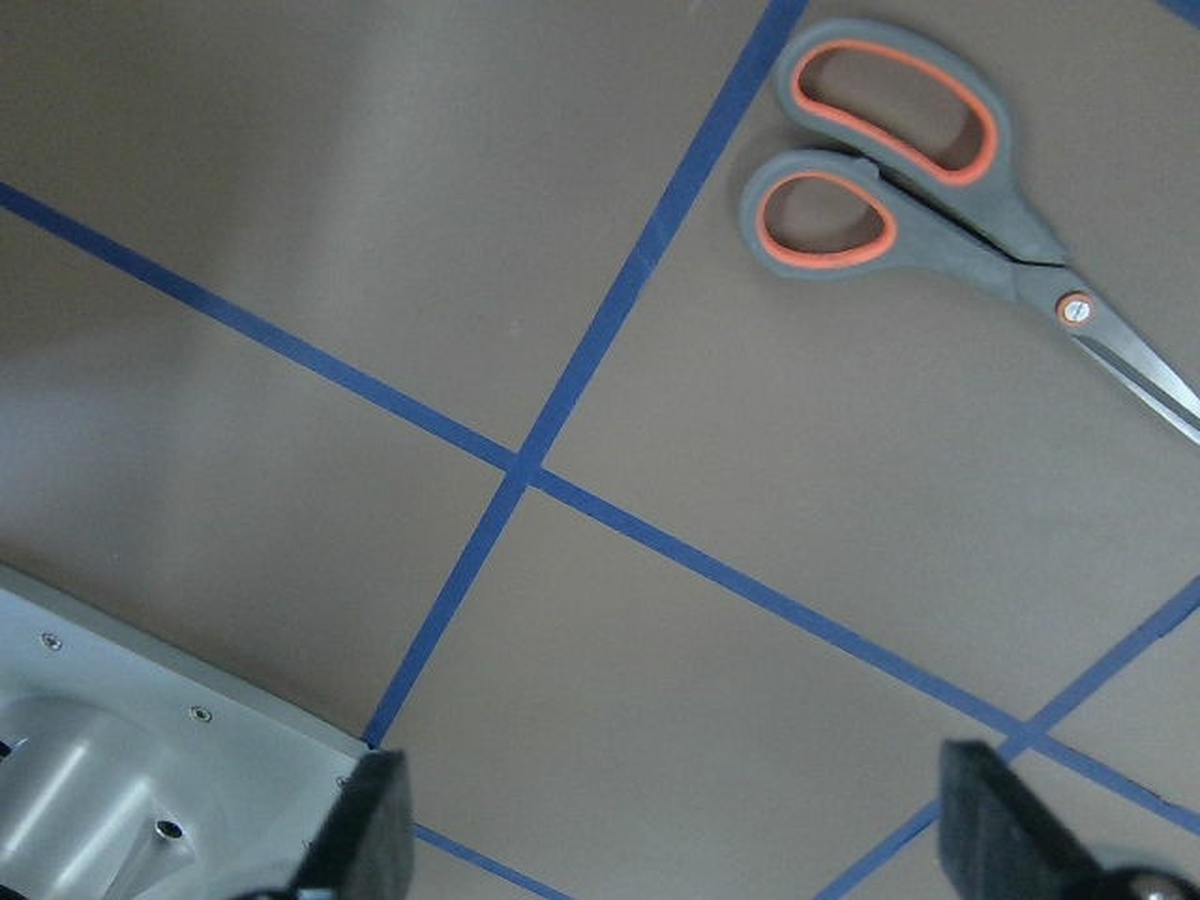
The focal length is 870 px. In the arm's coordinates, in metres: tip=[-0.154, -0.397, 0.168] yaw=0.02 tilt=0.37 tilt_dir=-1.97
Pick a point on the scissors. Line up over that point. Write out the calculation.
Scissors: at (957, 220)
Spot straight below the gripper: (714, 404)
Offset right in the image: about 0.073 m
Offset up in the image: about 0.068 m
Image right, in the arm's axes = (cos(yaw), sin(yaw)) = (cos(0.02), sin(0.02)) = (1.000, 0.020)
Image up, in the arm's axes = (-sin(yaw), cos(yaw)) = (-0.020, 1.000)
Move = offset right * image right + offset up * image up = 0.073 * (1.000, 0.020) + 0.068 * (-0.020, 1.000) = (0.072, 0.069) m
Goal = tip + move = (-0.154, -0.397) + (0.072, 0.069) = (-0.082, -0.328) m
Distance to move = sqrt(0.072^2 + 0.069^2) = 0.100 m
Lined up already (within 0.02 m)? 0.100 >= 0.02, so no
